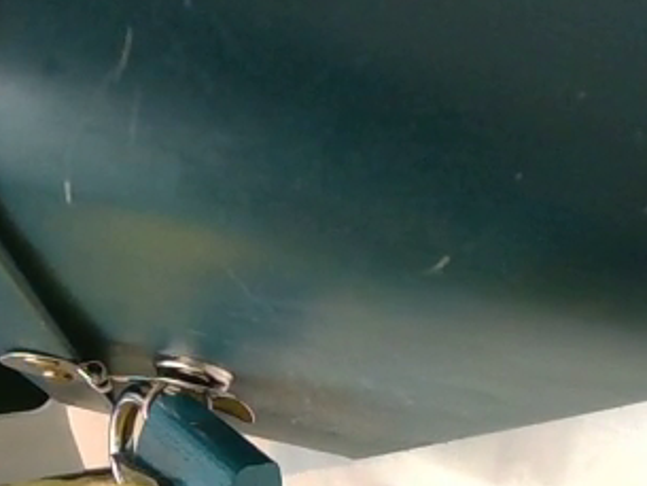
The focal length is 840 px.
<question>In this picture, how far from the camera is the small teal padlock seen at (x=194, y=467)?
A) 6 cm B) 2 cm C) 3 cm D) 11 cm</question>
<answer>D</answer>
<question>Please estimate how far the dark teal box seen at (x=380, y=85) lies from the surface at (x=177, y=484).
A) 7 cm B) 11 cm C) 5 cm D) 15 cm</question>
<answer>A</answer>
<question>distance the small teal padlock seen at (x=194, y=467) and the surface at (x=607, y=209)
A) 22 cm B) 10 cm C) 7 cm D) 15 cm</question>
<answer>C</answer>
<question>Kindly provide the distance between the surface at (x=446, y=90) and the surface at (x=181, y=436).
A) 3 cm B) 7 cm C) 2 cm D) 1 cm</question>
<answer>B</answer>
<question>Pick the nearer of the surface at (x=181, y=436) and the dark teal box seen at (x=380, y=85).
A) the surface at (x=181, y=436) B) the dark teal box seen at (x=380, y=85)</question>
<answer>B</answer>
<question>Of the surface at (x=607, y=209) and the surface at (x=128, y=372), which is a longer way from the camera?
A) the surface at (x=607, y=209) B) the surface at (x=128, y=372)</question>
<answer>B</answer>
<question>Depth order question: does the surface at (x=177, y=484) come after the surface at (x=478, y=68) going away from the camera?
A) No B) Yes</question>
<answer>B</answer>
<question>So how far away from us is the surface at (x=446, y=90) in this picture?
A) 6 cm B) 1 cm C) 3 cm</question>
<answer>A</answer>
